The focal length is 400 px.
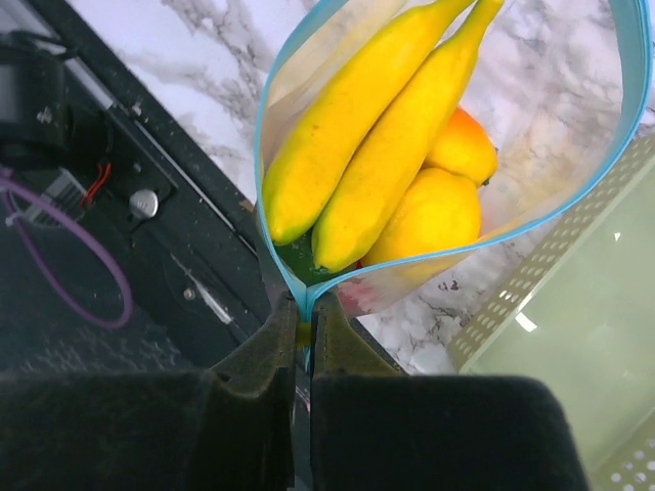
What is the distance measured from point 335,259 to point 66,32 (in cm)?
42.4

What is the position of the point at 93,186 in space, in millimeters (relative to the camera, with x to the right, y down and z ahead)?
(-241, -63, 405)

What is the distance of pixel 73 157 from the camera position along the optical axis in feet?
1.20

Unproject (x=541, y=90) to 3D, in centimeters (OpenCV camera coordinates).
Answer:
(20.3, -15.2, 38.1)

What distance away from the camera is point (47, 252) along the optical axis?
41.4cm

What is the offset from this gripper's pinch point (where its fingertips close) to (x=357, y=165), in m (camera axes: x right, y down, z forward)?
(0.019, -0.060, 0.046)

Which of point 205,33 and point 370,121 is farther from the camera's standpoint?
point 205,33

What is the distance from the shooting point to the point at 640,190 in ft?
1.23

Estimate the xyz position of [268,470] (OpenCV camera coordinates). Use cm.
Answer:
(-0.9, 3.3, 5.9)

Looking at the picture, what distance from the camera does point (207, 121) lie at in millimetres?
401

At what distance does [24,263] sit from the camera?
416 mm

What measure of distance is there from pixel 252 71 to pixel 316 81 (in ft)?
0.75

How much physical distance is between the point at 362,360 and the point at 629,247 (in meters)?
0.41

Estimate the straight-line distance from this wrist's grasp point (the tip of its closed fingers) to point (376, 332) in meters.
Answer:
0.26

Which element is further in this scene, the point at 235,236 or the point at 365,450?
the point at 235,236

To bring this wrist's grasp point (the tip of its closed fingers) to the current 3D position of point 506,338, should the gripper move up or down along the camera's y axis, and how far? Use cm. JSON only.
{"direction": "down", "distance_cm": 6.8}

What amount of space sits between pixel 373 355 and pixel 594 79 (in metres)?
0.42

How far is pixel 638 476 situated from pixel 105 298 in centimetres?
53.2

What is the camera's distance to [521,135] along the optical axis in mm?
384

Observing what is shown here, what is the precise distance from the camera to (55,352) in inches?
16.49

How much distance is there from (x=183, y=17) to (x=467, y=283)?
387 millimetres

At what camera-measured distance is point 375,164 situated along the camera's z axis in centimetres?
19.7

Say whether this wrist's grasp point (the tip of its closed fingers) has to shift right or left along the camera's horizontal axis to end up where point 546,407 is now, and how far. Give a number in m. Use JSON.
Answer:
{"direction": "right", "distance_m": 0.023}

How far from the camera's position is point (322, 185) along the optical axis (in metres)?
0.18

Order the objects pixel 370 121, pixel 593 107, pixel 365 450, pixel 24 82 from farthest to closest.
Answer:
pixel 593 107
pixel 24 82
pixel 370 121
pixel 365 450

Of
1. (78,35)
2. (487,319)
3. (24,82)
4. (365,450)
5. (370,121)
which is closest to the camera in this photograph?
(365,450)

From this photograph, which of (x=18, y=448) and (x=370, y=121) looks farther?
(x=370, y=121)
